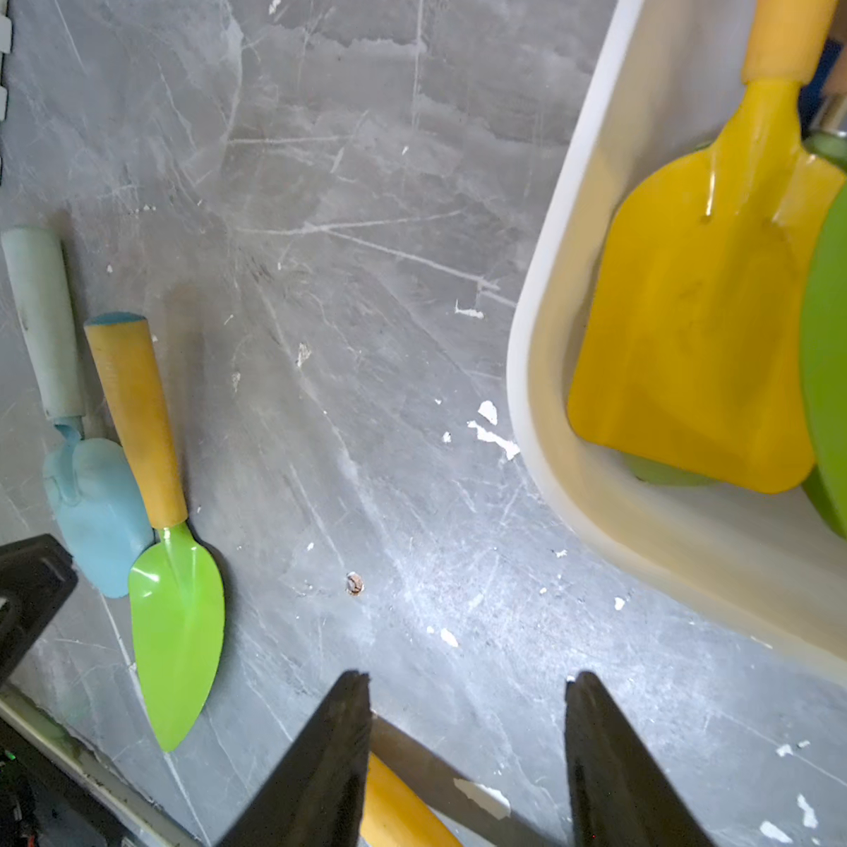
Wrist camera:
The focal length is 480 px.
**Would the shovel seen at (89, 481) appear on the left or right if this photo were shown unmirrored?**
left

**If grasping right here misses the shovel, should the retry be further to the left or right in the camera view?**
left

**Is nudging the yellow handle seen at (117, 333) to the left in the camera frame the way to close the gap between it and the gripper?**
no

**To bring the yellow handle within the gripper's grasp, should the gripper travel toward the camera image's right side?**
no

